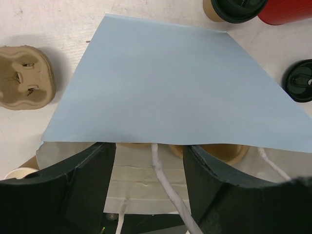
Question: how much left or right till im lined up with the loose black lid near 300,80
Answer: 12.2 inches to the right

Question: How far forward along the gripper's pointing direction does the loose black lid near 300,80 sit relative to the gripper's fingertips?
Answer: 9.6 inches

